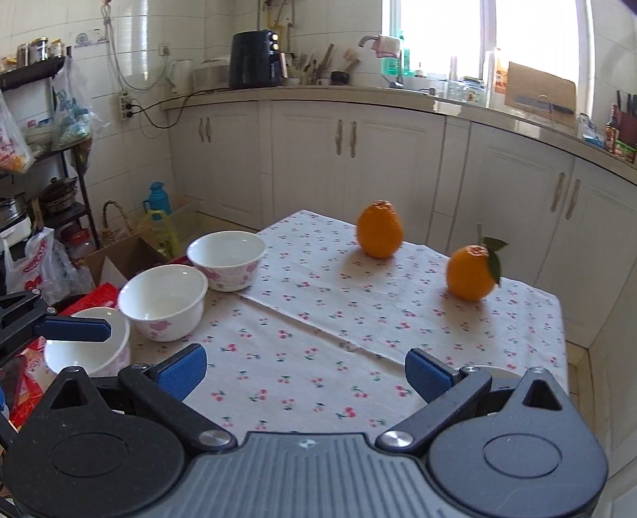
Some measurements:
What's the z-distance of the surface at (354, 402) from the camera? Answer in a sentence.
I'd say 10.8 inches.
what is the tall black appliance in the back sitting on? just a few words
on the kitchen counter
Depth check: which is nearer the camera, the surface at (230, 283) or the shelf rack seen at (67, 215)? Answer in a sentence.
The surface at (230, 283) is closer to the camera.
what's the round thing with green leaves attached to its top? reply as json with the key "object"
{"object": "orange"}
Need depth of the surface at (69, 155) from the camera. Tell me briefly.
45.2 inches.
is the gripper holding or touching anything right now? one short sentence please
no, the gripper isn't holding or touching anything.
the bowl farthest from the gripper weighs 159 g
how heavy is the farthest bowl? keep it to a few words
159 g
